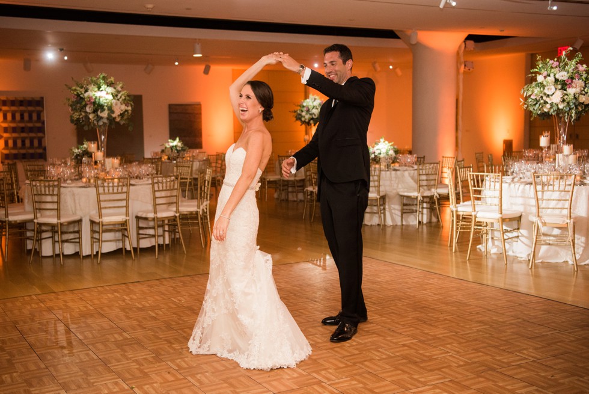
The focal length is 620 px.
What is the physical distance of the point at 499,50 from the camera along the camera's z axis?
52.2 feet

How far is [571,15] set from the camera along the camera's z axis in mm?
10656

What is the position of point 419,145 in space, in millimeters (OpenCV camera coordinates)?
(2646, -1091, 13180)

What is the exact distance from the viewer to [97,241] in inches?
301

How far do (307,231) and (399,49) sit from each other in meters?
7.22

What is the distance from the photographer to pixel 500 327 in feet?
14.8

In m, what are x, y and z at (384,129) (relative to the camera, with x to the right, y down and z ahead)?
(2.92, -2.19, 20.30)

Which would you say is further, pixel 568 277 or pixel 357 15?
pixel 357 15

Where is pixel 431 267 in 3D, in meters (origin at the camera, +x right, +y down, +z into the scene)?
(1.45, 0.75, 6.63)

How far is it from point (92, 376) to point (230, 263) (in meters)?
1.04

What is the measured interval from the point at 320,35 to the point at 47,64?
24.6 feet

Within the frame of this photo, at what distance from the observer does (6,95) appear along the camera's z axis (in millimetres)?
15984

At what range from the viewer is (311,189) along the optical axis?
33.8 feet

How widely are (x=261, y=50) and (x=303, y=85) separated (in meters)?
4.58

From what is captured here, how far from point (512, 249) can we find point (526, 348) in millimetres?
3439

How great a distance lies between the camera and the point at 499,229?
22.4ft

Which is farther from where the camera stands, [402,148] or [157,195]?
[402,148]

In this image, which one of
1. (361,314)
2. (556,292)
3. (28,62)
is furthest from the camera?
(28,62)

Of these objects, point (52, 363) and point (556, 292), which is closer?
point (52, 363)

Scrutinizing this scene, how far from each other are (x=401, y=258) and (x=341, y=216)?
124 inches

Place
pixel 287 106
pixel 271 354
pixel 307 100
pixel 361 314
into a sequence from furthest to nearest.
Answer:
pixel 287 106 → pixel 307 100 → pixel 361 314 → pixel 271 354

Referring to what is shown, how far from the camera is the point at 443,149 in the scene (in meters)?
13.1

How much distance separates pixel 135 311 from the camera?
507cm
